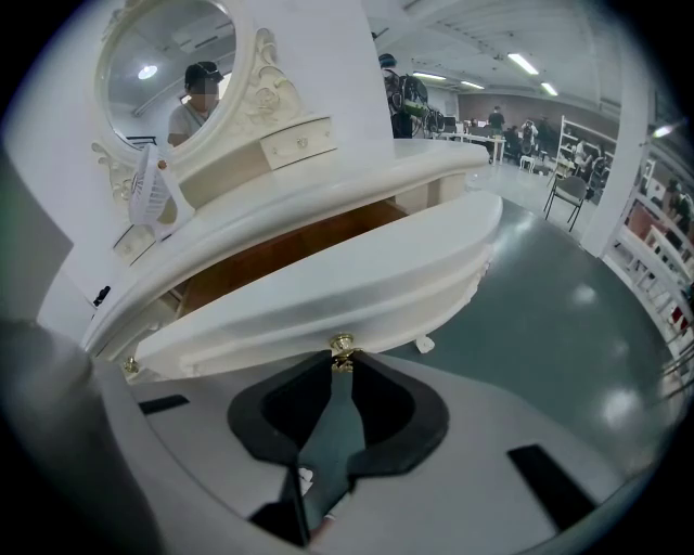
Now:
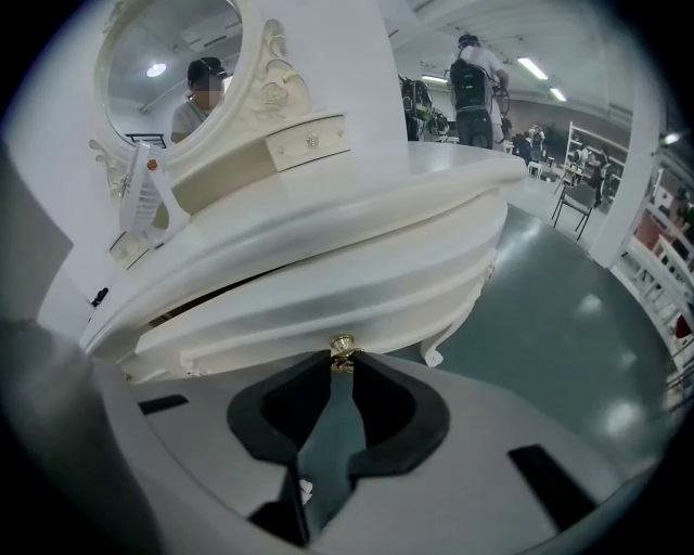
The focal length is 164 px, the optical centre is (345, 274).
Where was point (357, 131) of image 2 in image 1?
[345, 131]
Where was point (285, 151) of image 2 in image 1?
[278, 151]
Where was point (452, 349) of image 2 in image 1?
[446, 337]
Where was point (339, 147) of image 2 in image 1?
[327, 147]
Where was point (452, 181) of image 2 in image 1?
[407, 167]
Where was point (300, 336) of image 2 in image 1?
moved
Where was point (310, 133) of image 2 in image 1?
[300, 135]
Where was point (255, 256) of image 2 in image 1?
[254, 228]
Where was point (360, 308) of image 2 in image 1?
moved
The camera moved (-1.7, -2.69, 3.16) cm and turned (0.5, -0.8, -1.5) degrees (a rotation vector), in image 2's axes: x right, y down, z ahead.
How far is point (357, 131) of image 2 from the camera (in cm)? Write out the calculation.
Same point in image 1: (345, 131)
Lens distortion: too large to triangulate
Depth by eye ≈ 39.3 cm
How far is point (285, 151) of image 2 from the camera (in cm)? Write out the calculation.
Same point in image 1: (278, 151)
Lens distortion: too large to triangulate
Depth by eye ≈ 27.5 cm
